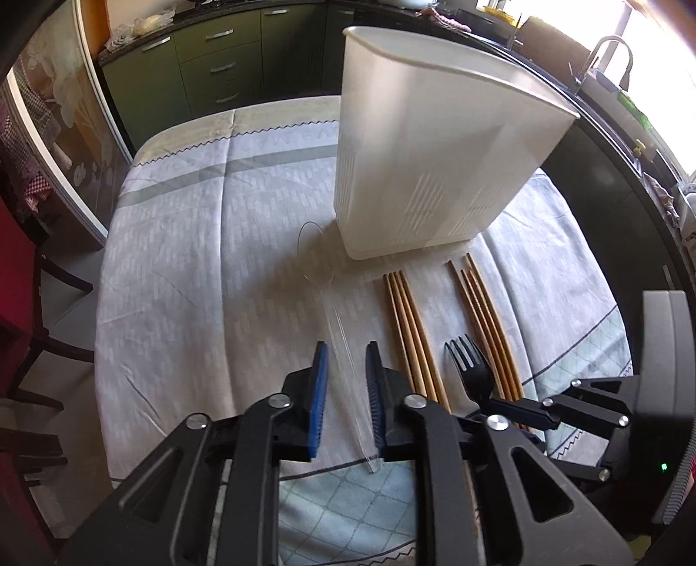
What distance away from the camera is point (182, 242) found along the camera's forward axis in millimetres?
205

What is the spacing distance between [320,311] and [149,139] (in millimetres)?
360

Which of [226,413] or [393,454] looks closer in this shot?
[393,454]

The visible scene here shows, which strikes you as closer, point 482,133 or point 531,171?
point 482,133

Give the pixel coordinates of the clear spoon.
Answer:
(344,344)

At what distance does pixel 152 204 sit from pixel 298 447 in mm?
278

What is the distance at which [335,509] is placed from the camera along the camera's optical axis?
0.134m

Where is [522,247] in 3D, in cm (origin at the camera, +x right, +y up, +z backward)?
(18.9, 4.1, -24.1)

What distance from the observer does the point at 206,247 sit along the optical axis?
204 mm

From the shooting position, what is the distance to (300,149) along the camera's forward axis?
26.4 cm

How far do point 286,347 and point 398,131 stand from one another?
0.149 meters

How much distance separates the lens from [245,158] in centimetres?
25.3

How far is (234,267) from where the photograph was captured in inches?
7.87

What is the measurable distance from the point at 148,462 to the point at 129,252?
231mm

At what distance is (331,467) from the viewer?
0.148 metres

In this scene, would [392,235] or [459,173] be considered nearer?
[459,173]

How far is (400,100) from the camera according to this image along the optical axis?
0.273ft

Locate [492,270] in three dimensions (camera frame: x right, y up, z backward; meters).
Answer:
(0.137, 0.014, -0.224)
